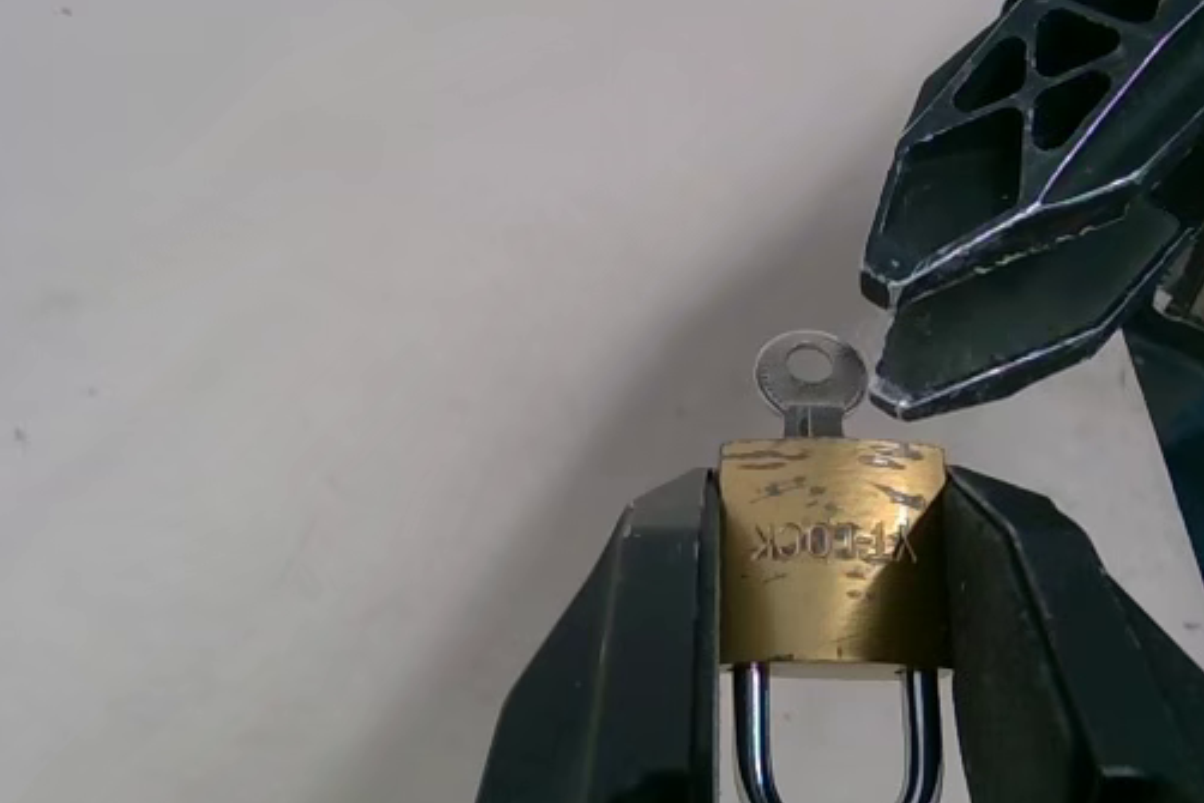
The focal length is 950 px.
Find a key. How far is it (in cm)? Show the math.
Position in the image: (811, 377)
Endpoints: (759, 385), (867, 379)
Span in pixels = sqrt((867 - 759)^2 + (385 - 379)^2) = 108 px
Physical span: about 1.2 cm
Depth = focal length * physical span / span in pixels = 950 * 1.2 / 108 = 10.6 cm
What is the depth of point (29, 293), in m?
0.224
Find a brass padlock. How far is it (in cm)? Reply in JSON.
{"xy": [831, 550], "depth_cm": 9.1}
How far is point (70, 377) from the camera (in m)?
0.216
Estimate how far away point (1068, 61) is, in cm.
10.6
